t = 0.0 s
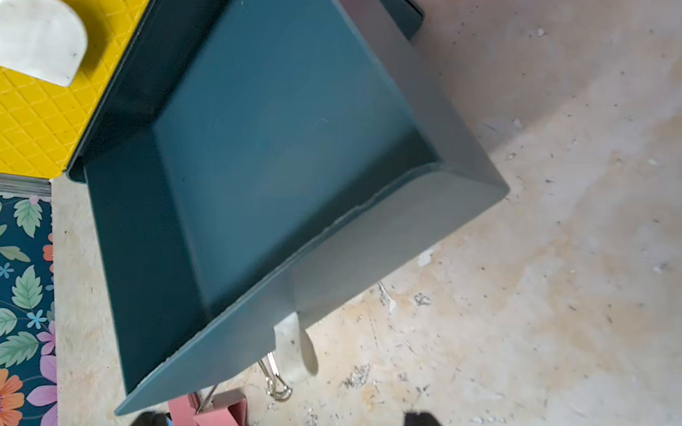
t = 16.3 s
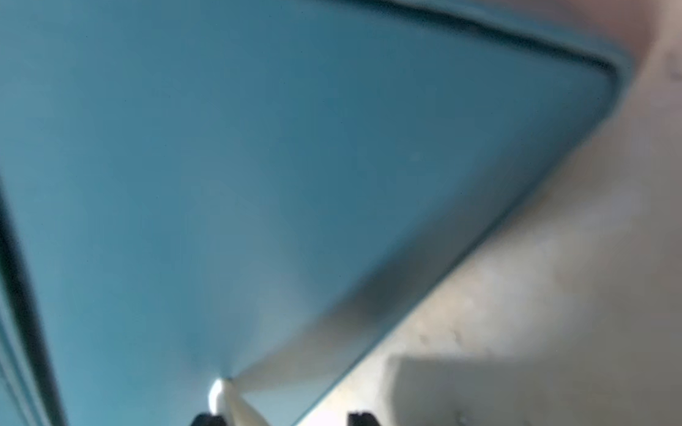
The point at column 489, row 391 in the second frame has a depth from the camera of 8 centimeters.
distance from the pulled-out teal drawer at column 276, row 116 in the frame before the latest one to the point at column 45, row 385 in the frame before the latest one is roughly 77 centimeters
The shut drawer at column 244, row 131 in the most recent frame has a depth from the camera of 5 centimeters.
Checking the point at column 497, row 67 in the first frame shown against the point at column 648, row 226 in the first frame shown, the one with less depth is the point at column 648, row 226 in the first frame shown.
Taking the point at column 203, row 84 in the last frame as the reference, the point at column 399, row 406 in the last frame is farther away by 6 centimeters.
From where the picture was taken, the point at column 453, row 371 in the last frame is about 9 centimeters away.
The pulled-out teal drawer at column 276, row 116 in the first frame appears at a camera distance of 21 centimeters.
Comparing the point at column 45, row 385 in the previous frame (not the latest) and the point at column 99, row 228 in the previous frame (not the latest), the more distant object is the point at column 45, row 385 in the previous frame (not the latest).
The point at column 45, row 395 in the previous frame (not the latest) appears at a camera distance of 68 centimeters.
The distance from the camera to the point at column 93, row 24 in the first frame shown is 15 centimeters.
